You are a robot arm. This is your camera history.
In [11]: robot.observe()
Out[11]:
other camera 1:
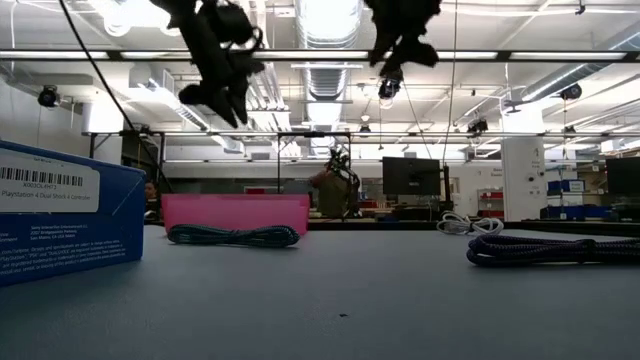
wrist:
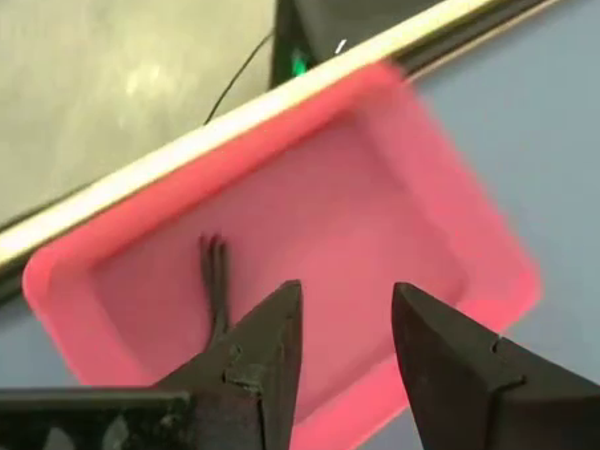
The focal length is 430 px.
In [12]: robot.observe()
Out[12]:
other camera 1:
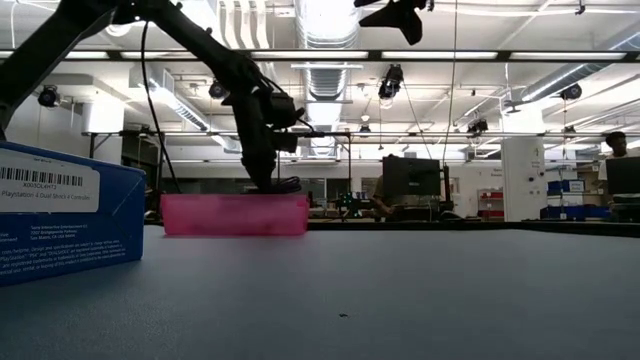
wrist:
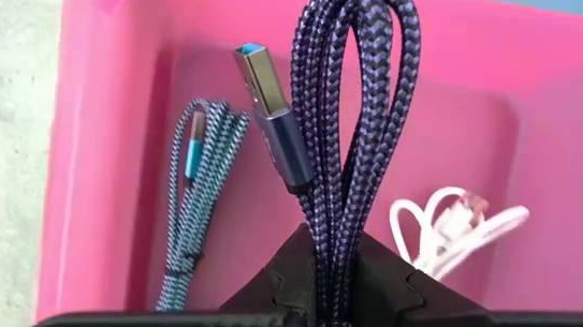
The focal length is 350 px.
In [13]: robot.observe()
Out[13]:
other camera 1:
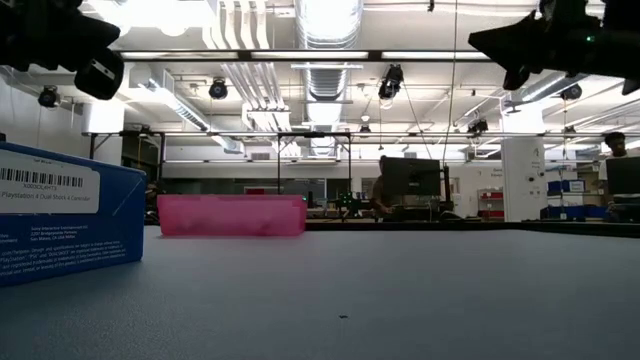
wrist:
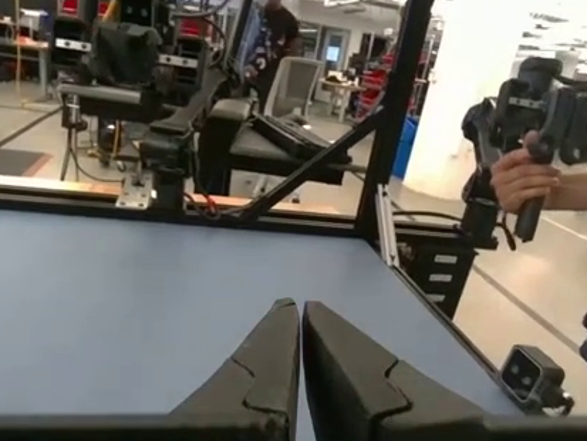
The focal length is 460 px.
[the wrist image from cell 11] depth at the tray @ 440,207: 32 cm.
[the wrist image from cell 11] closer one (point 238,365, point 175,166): Point 238,365.
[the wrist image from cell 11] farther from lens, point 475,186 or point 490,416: Point 475,186.
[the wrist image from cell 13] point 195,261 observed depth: 63 cm.
